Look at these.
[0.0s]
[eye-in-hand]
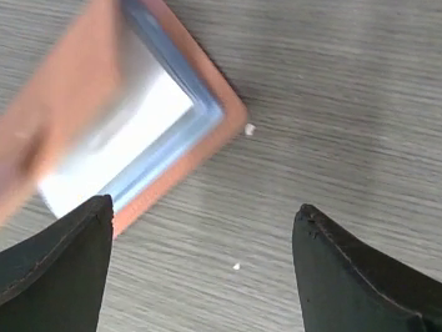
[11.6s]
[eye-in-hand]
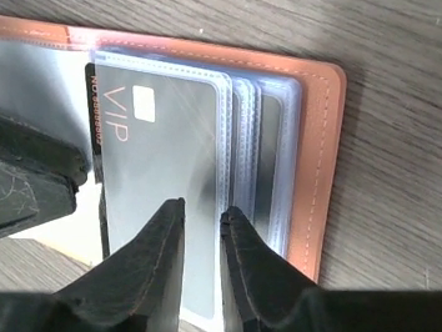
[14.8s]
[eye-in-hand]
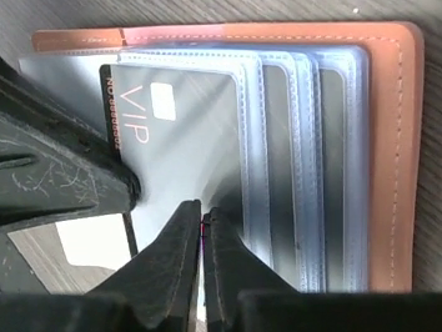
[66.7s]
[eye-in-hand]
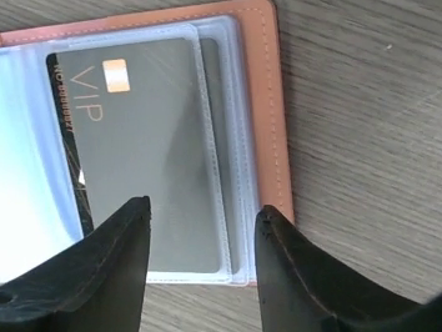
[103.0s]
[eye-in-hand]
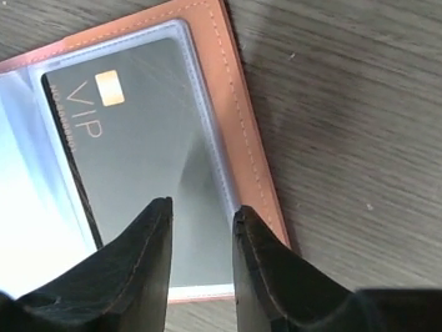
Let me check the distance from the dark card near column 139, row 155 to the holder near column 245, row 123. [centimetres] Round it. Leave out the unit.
4
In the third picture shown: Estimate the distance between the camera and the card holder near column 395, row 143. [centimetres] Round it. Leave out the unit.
11
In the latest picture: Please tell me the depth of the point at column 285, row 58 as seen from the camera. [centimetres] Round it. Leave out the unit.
15
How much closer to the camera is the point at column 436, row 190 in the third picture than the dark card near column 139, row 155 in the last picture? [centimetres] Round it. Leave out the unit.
5
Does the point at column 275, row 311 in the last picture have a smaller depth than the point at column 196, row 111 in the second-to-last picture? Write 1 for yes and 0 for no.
1
